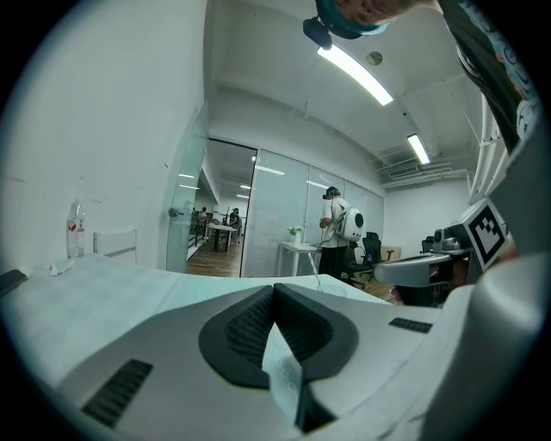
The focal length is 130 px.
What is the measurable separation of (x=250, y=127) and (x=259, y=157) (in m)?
0.618

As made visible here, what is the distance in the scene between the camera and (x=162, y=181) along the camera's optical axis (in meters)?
0.874

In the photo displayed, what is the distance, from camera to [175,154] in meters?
0.991

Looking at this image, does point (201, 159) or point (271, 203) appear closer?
point (201, 159)

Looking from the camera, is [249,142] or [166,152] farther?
[249,142]

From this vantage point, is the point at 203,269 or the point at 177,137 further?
the point at 203,269

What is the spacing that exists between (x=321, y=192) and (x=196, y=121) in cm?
242.0

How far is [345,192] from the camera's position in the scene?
2899 mm

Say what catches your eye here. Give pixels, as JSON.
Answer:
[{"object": "straw", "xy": [316, 282]}]

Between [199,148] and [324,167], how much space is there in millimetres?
2398

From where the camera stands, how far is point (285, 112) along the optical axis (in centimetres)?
228.6

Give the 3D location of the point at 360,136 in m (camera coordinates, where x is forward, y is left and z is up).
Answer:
(2.496, -2.035, 2.008)

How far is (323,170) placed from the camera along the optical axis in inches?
103.47

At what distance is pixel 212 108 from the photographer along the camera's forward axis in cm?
175.8

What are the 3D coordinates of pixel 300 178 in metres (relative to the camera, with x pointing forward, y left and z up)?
(2.423, -0.466, 0.791)

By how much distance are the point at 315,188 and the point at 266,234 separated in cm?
137.3

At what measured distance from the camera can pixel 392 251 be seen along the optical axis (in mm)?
2306

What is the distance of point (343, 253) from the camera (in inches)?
64.99
